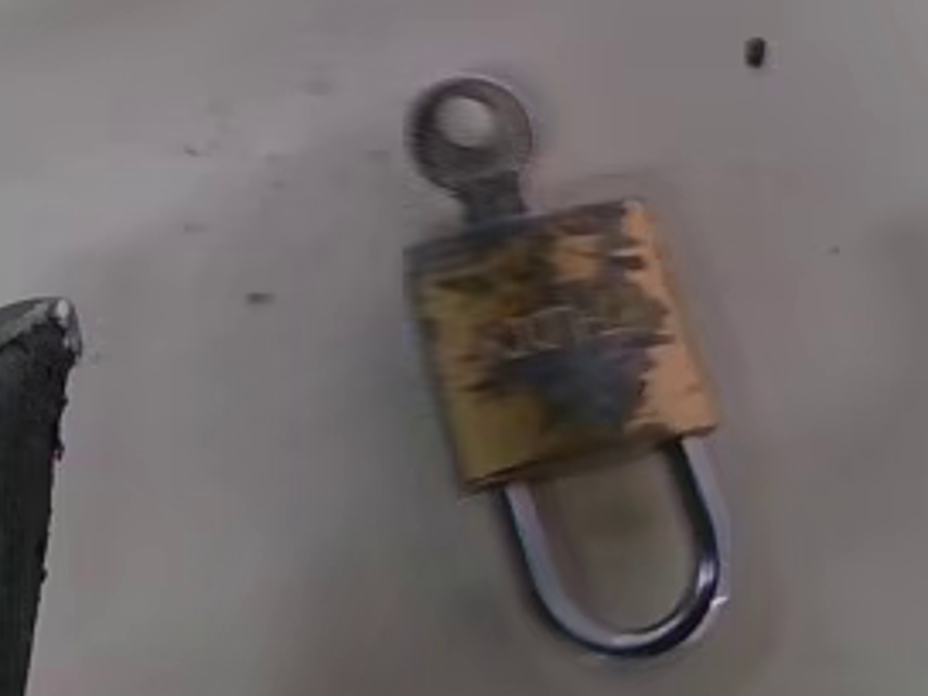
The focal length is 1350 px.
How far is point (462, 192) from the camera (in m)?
0.132
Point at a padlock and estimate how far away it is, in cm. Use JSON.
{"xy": [551, 319], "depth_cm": 12.2}
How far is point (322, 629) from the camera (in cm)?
11.4
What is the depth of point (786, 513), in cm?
11.7
